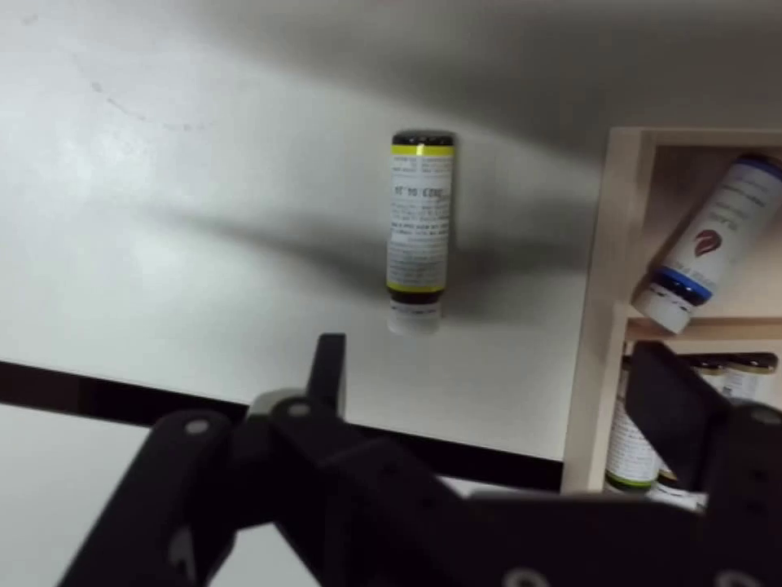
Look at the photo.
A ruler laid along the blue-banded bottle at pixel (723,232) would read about 3.1 in.
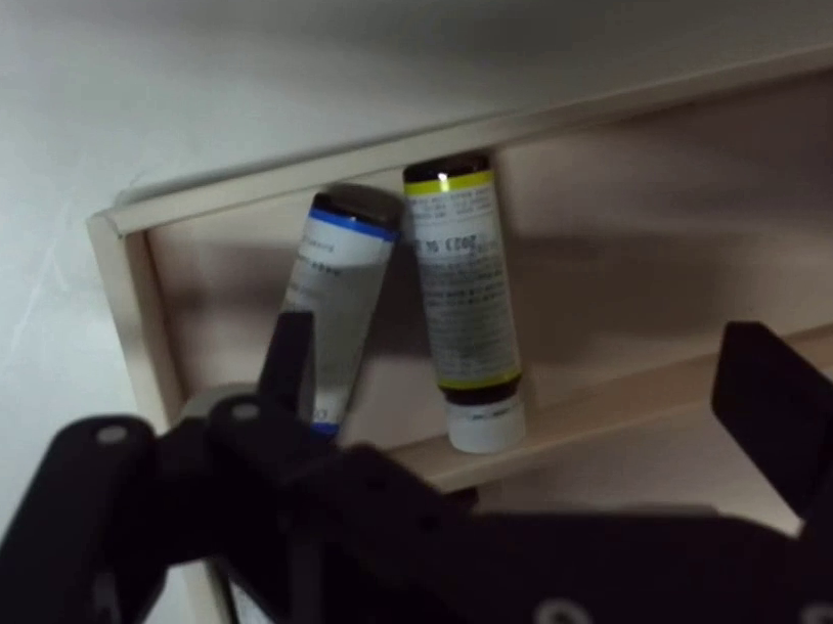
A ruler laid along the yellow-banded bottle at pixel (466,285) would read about 3.1 in.
